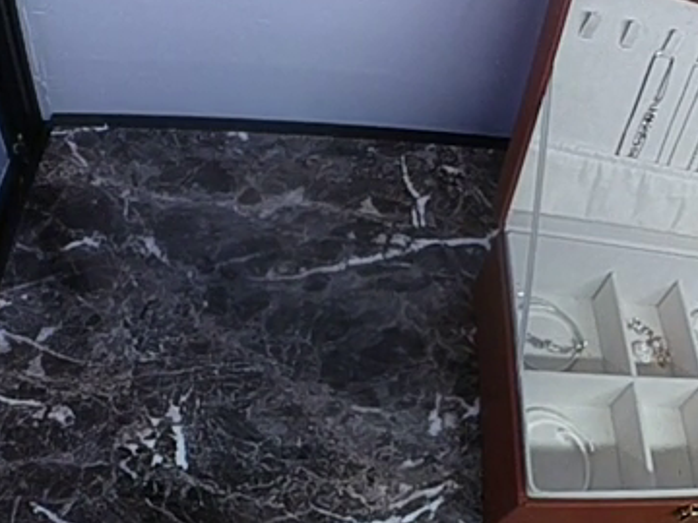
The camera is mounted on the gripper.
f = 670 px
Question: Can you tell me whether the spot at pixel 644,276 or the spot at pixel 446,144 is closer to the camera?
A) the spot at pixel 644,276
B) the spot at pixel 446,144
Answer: A

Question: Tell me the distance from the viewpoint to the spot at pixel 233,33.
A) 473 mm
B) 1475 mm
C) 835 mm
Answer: A

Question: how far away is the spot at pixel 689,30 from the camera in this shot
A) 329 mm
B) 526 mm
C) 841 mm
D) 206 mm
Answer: A

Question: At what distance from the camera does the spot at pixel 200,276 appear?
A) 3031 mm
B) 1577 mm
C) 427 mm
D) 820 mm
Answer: C

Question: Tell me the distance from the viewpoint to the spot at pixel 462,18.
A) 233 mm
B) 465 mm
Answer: B

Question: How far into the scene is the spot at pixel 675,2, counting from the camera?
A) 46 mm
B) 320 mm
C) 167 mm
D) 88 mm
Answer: B

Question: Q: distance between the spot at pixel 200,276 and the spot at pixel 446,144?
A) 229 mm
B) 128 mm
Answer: A

